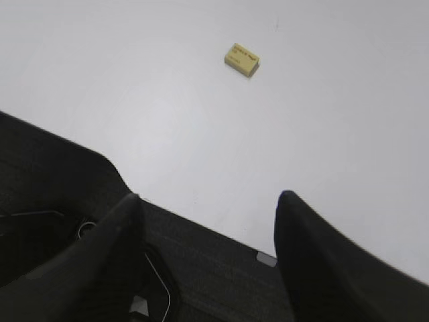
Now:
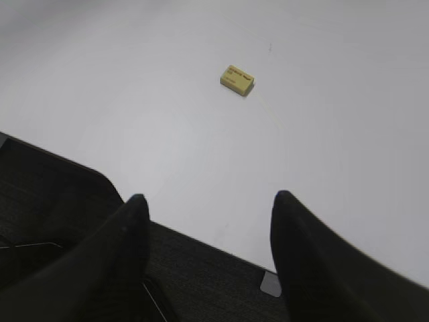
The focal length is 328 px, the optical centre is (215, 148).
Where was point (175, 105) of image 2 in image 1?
[177, 85]
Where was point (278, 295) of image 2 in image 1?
[273, 265]
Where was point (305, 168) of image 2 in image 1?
[308, 153]
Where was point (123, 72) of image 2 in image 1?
[123, 49]
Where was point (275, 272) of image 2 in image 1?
[274, 257]
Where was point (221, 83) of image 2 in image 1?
[225, 62]
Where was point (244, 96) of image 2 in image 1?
[249, 77]
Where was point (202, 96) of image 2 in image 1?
[204, 77]
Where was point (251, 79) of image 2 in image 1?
[257, 59]
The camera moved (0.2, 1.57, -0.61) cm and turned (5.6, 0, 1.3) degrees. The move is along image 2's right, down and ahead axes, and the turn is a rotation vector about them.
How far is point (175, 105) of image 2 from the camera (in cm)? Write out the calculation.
Match in image 1: (177, 85)
Lens distortion: small
Without the rotation = (177, 85) rotated by (-5.6, 0, -1.3) degrees = (176, 119)
Disparity in y = 119 - 105 = 14 px
Pixels from centre = 119 - 148 = -29 px
Depth = (focal length · move down - pixels from centre · move ahead) / disparity = (328 · 1.57 - (-29) · (-0.61)) / 14 = (514.96 - 17.69) / 14 = 497.27 / 14 = 35.5 cm
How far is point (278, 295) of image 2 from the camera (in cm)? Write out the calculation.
Match in image 1: (273, 265)
Lens distortion: small
Without the rotation = (273, 265) rotated by (-5.6, 0, -1.3) degrees = (278, 301)
Disparity in y = 301 - 295 = 6 px, too small to triangulate
Depth ≈ 95.0 cm
